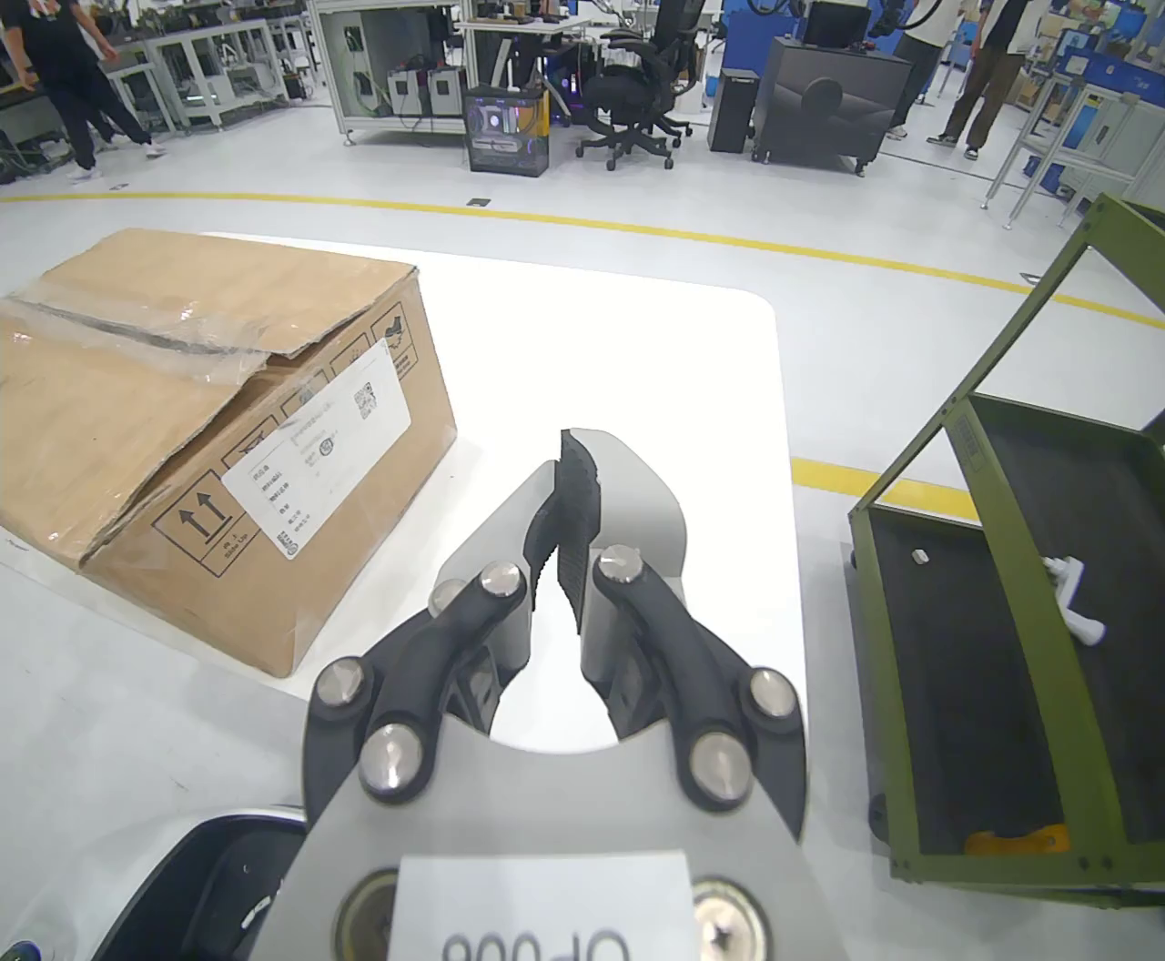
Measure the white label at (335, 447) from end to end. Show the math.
True size ≈ 12.8 cm
Edge pixels: (254, 519), (402, 389)
Size in the image = √((402 - 254)² + (519 - 389)²) = 197 px
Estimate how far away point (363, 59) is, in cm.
291.6
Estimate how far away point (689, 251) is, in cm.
211.3
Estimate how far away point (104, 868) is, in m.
0.42
